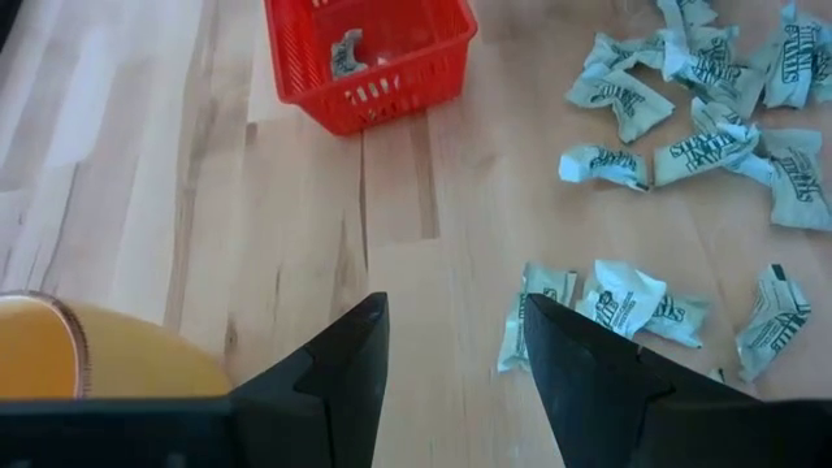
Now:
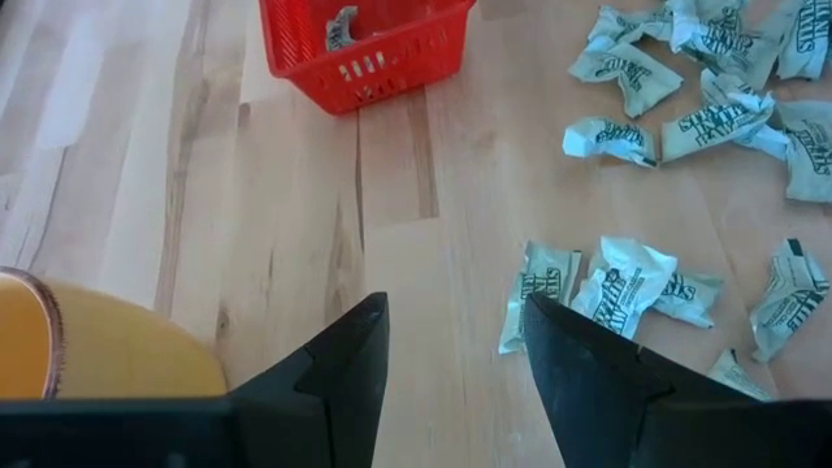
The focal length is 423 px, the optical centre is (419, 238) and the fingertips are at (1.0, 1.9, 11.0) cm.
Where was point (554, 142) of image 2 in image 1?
[550, 167]
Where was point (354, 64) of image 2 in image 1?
[359, 89]
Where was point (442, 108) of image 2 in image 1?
[443, 130]
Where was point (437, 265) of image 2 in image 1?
[438, 284]
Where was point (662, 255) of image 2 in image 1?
[652, 279]
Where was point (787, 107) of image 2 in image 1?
[773, 135]
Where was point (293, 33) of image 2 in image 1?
[300, 57]
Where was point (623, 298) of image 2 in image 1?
[616, 319]
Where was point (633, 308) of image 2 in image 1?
[625, 330]
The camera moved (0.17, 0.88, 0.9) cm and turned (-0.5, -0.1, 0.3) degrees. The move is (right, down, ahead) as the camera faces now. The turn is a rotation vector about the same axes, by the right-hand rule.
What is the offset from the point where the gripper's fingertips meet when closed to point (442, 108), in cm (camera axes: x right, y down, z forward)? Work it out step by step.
Match in image 1: (443, 130)
Lens distortion: small
Corrected for the turn = (443, 130) rotated by (0.5, 0.1, -0.3) degrees = (443, 126)
Disparity in y = 126 - 108 = 18 px
Pixels from centre = 126 - 238 = -112 px
Depth = (focal length · move down - pixels from centre · move ahead) / disparity = (423 · 0.88 - (-112) · 0.9) / 18 = (372.24 - (-100.8)) / 18 = 473.04 / 18 = 26.3 cm
Right of the camera = (x - centre x) · depth / focal length = (442 - 419) · 26.3 / 423 = 1.4 cm
Down from the camera = (y - centre y) · depth / focal length = (108 - 238) · 26.3 / 423 = -8.1 cm
From the fingertips = (right, down, depth) - fingertips = (1.4, -8.1, 26.3) - (1.0, 1.9, 11.0) = (0.4, -10.0, 15.3) cm
Between the fingers? no
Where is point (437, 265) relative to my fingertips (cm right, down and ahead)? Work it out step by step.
Match in image 1: (438, 284)
Lens distortion: small
Corrected for the turn = (438, 284) rotated by (0.5, 0.1, -0.3) degrees = (439, 280)
Disparity in y = 280 - 265 = 15 px
Pixels from centre = 280 - 238 = 42 px
Depth = (focal length · move down - pixels from centre · move ahead) / disparity = (423 · 0.88 - 42 · 0.9) / 15 = (372.24 - 37.8) / 15 = 334.44 / 15 = 22.3 cm
Right of the camera = (x - centre x) · depth / focal length = (437 - 419) · 22.3 / 423 = 0.9 cm
Down from the camera = (y - centre y) · depth / focal length = (265 - 238) · 22.3 / 423 = 1.4 cm
From the fingertips = (right, down, depth) - fingertips = (0.9, 1.4, 22.3) - (1.0, 1.9, 11.0) = (-0.1, -0.5, 11.3) cm
Between the fingers? no
